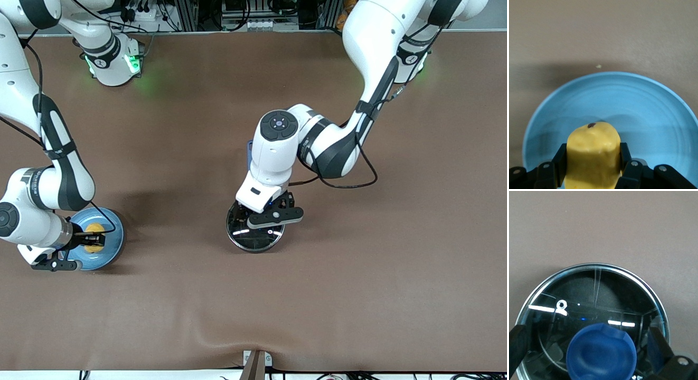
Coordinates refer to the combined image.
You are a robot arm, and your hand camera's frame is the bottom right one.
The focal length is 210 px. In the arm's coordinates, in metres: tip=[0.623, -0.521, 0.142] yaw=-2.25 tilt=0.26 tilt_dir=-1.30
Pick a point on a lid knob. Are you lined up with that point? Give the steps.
Lid knob: pixel (602, 356)
Where the gripper would land: (587, 336)
Gap right in the image ≈ 0.013 m
Gap up in the image ≈ -0.016 m
Image right, in the arm's axes = (cos(yaw), sin(yaw)) = (cos(-2.25), sin(-2.25)) = (-0.628, -0.778)
Image up, in the arm's axes = (-sin(yaw), cos(yaw)) = (0.778, -0.628)
Move = gap right · image right + gap up · image up = 0.013 · (-0.628, -0.778) + (-0.016) · (0.778, -0.628) = (-0.021, 0.000) m
New position = tip + move = (0.623, -0.521) + (-0.021, 0.000) = (0.602, -0.521) m
Length of the move = √((-0.021)² + 0.000²) = 0.021 m
Lined up (within 0.02 m)? 0.021 ≥ 0.02, so no
